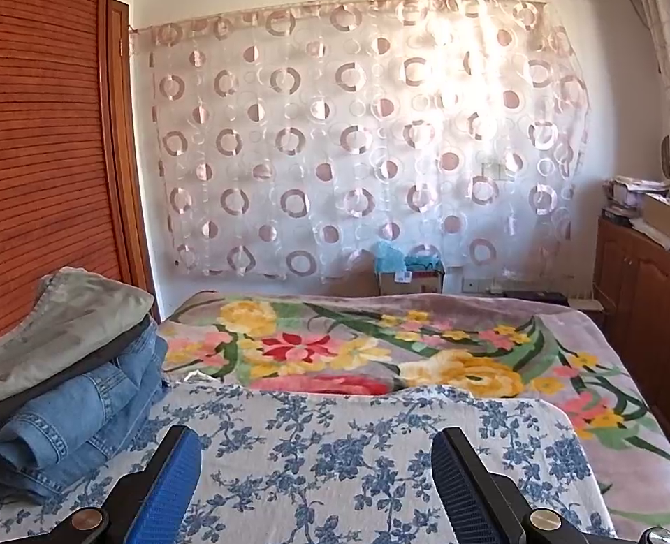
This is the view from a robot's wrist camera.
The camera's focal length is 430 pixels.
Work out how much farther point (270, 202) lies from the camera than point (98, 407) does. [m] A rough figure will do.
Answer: about 1.8 metres
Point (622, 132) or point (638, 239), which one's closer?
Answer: point (638, 239)
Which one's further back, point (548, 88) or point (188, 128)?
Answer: point (188, 128)
